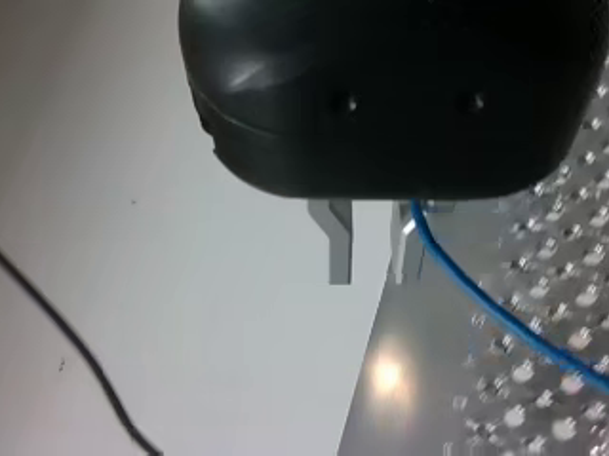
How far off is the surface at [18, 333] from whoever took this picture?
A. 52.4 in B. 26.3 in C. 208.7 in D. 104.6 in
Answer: A
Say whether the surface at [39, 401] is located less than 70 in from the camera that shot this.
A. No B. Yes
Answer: B
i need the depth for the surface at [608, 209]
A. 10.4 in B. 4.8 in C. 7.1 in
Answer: A
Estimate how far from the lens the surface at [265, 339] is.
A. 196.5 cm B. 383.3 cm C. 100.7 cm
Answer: C
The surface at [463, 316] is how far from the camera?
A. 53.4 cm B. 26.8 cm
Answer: B
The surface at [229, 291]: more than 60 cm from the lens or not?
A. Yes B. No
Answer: A
